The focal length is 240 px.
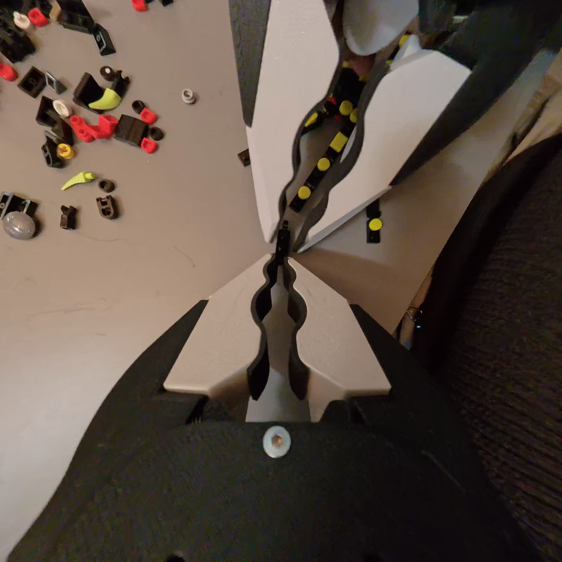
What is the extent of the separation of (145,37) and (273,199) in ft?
0.500

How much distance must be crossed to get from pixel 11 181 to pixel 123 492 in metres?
0.190

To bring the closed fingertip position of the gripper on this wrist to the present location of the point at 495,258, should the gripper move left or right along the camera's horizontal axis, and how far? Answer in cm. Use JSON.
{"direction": "right", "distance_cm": 13.4}

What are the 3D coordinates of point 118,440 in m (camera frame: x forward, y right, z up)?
(0.054, -0.037, -0.036)

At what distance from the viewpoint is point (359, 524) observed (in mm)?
40

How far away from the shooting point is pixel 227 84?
16.0 cm

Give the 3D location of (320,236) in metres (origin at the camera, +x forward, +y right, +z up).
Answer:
(0.132, 0.022, 0.025)

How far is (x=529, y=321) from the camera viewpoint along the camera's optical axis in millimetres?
124

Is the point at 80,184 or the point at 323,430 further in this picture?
the point at 80,184

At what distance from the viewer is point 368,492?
0.142 feet

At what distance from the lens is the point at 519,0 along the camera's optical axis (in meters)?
0.063

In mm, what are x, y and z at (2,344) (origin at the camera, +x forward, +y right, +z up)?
(135, -159, -36)

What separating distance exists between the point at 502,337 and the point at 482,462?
0.208ft

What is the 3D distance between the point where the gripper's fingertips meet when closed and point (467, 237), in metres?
0.136

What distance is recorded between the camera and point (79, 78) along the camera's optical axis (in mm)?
148

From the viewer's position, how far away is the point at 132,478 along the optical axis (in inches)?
1.76

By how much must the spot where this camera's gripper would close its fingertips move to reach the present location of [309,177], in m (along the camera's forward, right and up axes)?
(0.006, 0.019, 0.055)

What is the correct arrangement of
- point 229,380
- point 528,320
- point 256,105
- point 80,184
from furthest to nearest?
point 80,184
point 528,320
point 256,105
point 229,380

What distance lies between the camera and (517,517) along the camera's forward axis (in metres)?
0.104

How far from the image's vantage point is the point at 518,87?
7.42 inches

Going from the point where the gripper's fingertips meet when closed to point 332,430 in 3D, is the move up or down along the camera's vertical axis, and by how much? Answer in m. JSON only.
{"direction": "down", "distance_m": 0.047}

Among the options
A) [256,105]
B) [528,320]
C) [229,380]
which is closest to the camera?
[229,380]

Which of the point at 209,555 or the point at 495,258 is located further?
the point at 495,258

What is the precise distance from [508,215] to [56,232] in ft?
0.939

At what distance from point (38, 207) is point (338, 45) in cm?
17.9

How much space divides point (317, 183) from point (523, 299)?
136 millimetres
